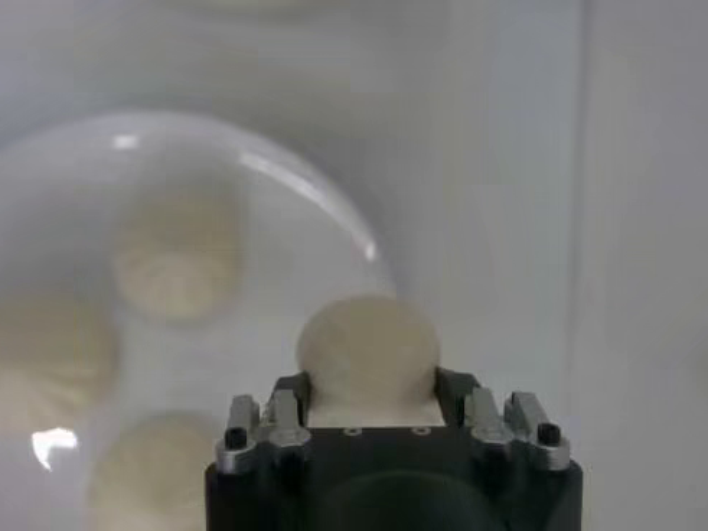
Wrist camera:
Question: How far away does the surface at (6, 371) sit from the point where this was shot, in metres? Digits only.
Answer: 0.278

Question: Please report the distance between the lens and the surface at (627, 65). In metres, please. Digits only.
Answer: 0.424

Question: What's the depth to the surface at (155, 325), in metres? Digits only.
Answer: 0.310

Question: Depth reading at the surface at (691, 176), in metres? Digits only.
Answer: 0.418

Question: What distance is the surface at (35, 198) from the camera at, in metres? Digits only.
Answer: 0.278

Question: Which is the more distant of the surface at (413, 380) and the surface at (241, 234)?
Answer: surface at (241, 234)

